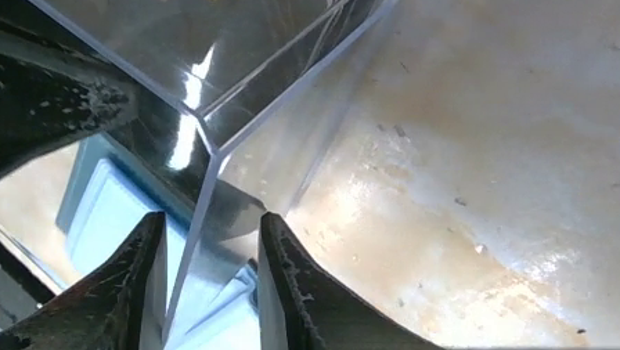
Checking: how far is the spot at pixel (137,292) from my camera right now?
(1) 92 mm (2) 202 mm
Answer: 1
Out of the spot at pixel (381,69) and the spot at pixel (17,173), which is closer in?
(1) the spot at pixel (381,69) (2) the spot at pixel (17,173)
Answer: 1
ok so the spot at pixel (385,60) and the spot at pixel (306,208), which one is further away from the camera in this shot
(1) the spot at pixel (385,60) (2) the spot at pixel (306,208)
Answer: 2
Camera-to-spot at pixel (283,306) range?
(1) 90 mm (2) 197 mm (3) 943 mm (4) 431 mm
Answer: 1
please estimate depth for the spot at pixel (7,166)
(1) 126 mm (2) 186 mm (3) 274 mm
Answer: 1
